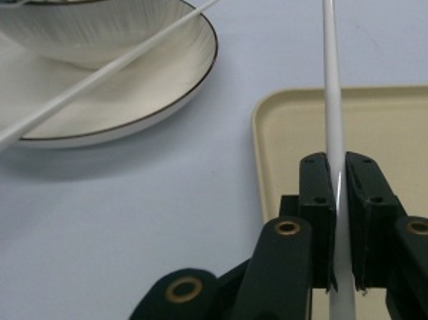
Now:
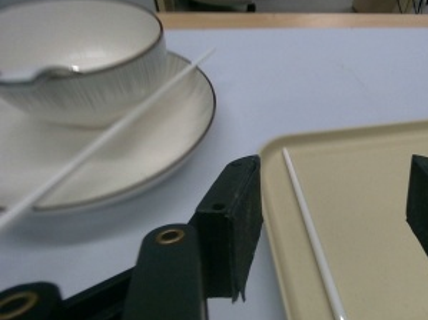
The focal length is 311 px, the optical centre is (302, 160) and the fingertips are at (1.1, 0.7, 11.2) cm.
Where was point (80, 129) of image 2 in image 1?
[79, 68]
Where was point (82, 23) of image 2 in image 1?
out of view
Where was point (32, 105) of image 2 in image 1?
[25, 35]
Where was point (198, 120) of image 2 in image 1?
[198, 68]
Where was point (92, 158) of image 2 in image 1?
[87, 96]
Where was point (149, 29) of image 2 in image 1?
out of view
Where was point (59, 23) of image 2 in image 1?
out of view
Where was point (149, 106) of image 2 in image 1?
[148, 48]
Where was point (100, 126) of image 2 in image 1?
[98, 66]
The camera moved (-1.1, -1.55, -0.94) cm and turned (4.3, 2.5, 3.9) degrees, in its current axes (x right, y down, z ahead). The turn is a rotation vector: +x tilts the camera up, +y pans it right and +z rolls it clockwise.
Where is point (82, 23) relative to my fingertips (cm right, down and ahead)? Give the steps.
Match in image 1: out of view, so can't triangulate
Estimated depth ≈ 24.5 cm
Right of the camera ≈ -17.5 cm
Down from the camera ≈ -11.0 cm
From the fingertips = (right, down, depth) - fingertips = (-17.5, -11.0, 24.5) - (1.1, 0.7, 11.2) = (-18.6, -11.7, 13.3) cm
Would closing now pinch that exact spot? no
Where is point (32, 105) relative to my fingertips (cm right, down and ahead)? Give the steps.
Match in image 1: (25, 35)
Lens distortion: small
Corrected for the turn = (25, 35) rotated by (-4.3, -2.5, -3.9) degrees = (0, 76)
Disparity in x = 0 - 32 = -32 px
Pixels from centre = 0 - 302 = -302 px
Depth = (focal length · move right - pixels from centre · move ahead) / disparity = (311 · (-1.1) - (-302) · (-0.94)) / (-32) = (-342.1 - 283.88) / (-32) = -625.98 / (-32) = 19.6 cm
Right of the camera ≈ -17.2 cm
Down from the camera ≈ -3.6 cm
From the fingertips = (right, down, depth) - fingertips = (-17.2, -3.6, 19.6) - (1.1, 0.7, 11.2) = (-18.3, -4.3, 8.4) cm
Would closing now pinch that exact spot? no
